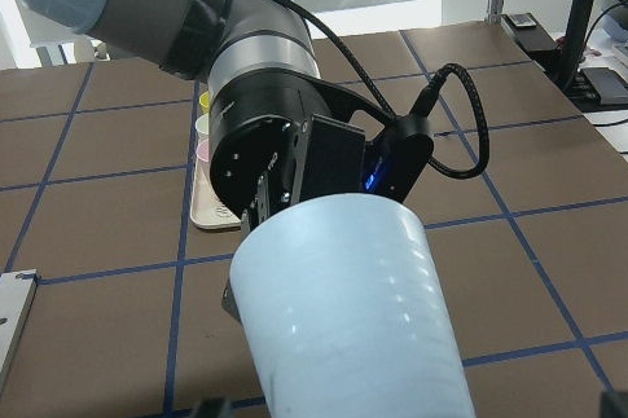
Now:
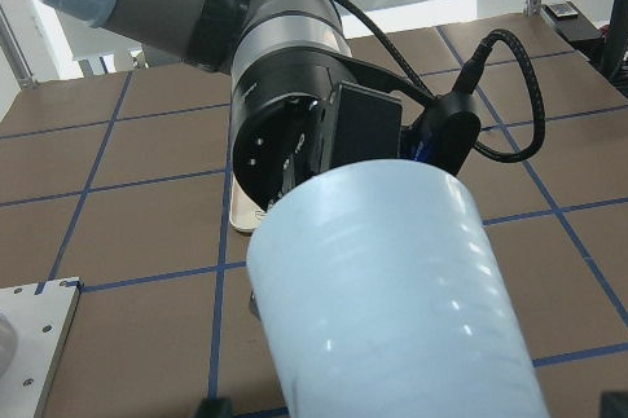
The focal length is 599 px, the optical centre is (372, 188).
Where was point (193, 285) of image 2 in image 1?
[152, 280]
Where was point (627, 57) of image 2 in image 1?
[581, 69]
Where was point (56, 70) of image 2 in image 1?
[13, 58]
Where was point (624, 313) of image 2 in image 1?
[567, 314]
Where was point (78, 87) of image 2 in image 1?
[36, 77]
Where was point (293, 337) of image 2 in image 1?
moved
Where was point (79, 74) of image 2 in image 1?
[37, 63]
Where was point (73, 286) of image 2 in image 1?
[29, 279]
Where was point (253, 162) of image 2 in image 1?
moved
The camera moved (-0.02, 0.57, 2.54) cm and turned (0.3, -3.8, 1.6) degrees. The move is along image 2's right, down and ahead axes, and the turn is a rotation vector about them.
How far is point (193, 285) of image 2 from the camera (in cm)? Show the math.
In image 1: (152, 280)
Lens distortion: small
With the camera's turn undone = (152, 280) rotated by (-0.3, 3.8, -1.6) degrees = (199, 287)
Shift in x = 199 - 193 = 6 px, too small to triangulate
Depth ≈ 79.8 cm
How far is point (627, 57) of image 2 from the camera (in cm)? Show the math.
In image 1: (581, 69)
Lens distortion: small
With the camera's turn undone = (581, 69) rotated by (-0.3, 3.8, -1.6) degrees = (623, 63)
Shift in y = 63 - 57 = 6 px, too small to triangulate
Depth ≈ 130.2 cm
